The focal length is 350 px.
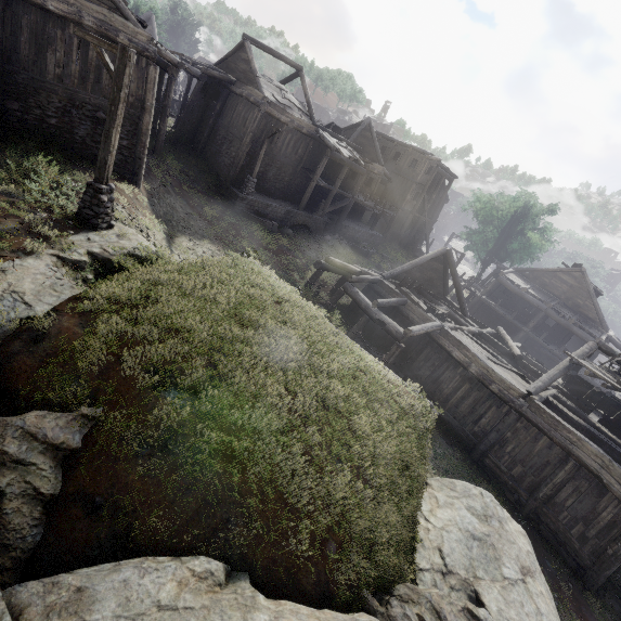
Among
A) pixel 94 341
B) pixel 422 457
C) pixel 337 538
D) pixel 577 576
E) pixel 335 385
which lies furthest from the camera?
pixel 577 576

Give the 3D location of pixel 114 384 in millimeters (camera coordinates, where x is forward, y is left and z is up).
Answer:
(6187, 3436, -1271)

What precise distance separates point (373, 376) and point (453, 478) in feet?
23.0

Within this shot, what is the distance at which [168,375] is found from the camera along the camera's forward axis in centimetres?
664

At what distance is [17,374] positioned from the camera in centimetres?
610

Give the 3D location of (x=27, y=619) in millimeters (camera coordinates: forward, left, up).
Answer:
(3884, 3015, -3279)

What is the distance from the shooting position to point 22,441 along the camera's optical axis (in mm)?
5196

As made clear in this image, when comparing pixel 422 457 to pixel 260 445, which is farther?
pixel 422 457

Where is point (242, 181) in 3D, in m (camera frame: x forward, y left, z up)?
(24.62, 4.90, 9.34)

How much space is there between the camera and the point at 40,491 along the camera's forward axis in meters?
5.12

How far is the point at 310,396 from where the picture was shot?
24.9ft

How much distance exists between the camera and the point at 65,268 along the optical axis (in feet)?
27.8

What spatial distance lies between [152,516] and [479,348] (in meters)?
15.9

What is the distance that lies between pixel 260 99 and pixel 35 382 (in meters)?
22.2

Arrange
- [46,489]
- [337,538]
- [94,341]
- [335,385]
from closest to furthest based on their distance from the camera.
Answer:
1. [46,489]
2. [337,538]
3. [94,341]
4. [335,385]

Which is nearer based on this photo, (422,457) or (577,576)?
(422,457)

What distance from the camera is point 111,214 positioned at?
415 inches

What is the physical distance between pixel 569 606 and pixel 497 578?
4.55 m

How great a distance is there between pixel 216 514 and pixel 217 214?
1887 cm

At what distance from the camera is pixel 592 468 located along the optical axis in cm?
1246

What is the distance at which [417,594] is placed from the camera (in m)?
6.56

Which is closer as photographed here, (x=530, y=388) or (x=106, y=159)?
(x=106, y=159)

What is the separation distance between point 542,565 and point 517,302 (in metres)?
24.1
